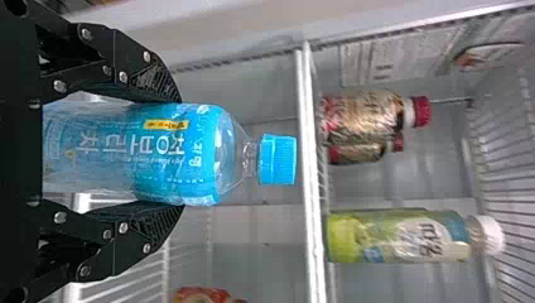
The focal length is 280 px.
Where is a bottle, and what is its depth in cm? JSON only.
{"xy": [169, 153], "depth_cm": 15.3}
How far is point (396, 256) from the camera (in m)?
0.289
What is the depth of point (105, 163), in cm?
15.7
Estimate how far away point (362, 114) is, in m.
0.314
